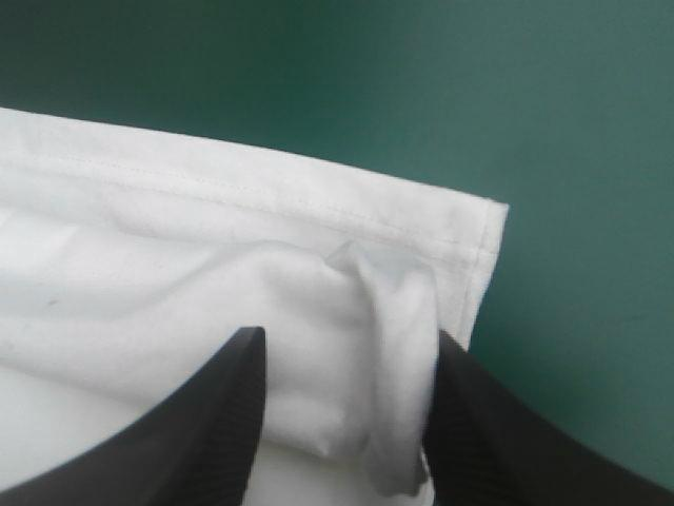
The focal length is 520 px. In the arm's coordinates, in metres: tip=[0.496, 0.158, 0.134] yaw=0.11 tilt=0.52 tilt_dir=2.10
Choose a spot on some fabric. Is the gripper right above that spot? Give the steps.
Fabric: at (137, 232)
Going straight down, the gripper lands at: (348, 360)
Gap right in the picture ≈ -0.070 m
Gap up in the picture ≈ 0.034 m
Picture right, in the arm's axes = (cos(yaw), sin(yaw)) = (cos(0.11), sin(0.11)) = (0.994, 0.110)
Picture up, in the arm's axes = (-sin(yaw), cos(yaw)) = (-0.110, 0.994)
Move = gap right * picture right + gap up * picture up = -0.070 * (0.994, 0.110) + 0.034 * (-0.110, 0.994) = (-0.073, 0.026) m
New position = tip + move = (0.496, 0.158) + (-0.073, 0.026) = (0.423, 0.184) m
Length of the move = sqrt((-0.073)^2 + 0.026^2) = 0.077 m
Lined up (within 0.02 m)? 0.077 >= 0.02, so no
